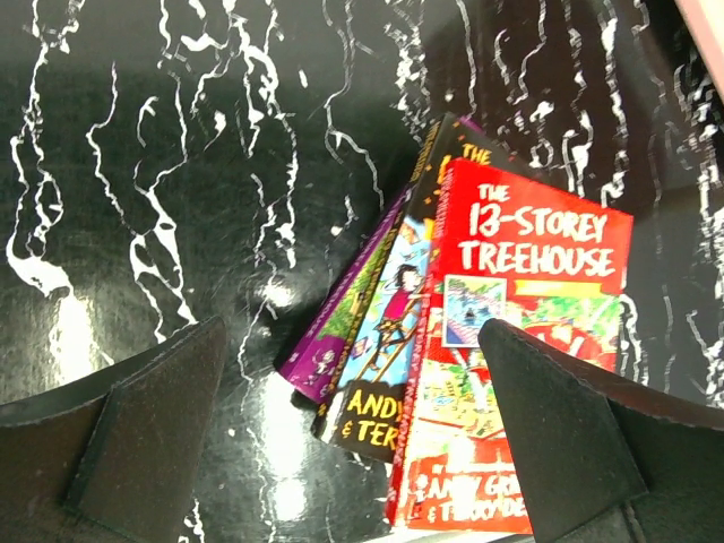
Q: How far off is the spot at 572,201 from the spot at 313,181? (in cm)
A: Approx. 15.6 cm
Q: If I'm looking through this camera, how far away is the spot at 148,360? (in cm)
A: Approx. 10.6 cm
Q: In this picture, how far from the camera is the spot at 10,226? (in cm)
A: Approx. 21.6 cm
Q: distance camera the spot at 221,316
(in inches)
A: Approx. 9.8 in
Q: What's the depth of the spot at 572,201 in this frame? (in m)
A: Approx. 0.262 m
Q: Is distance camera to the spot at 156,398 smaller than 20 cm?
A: Yes
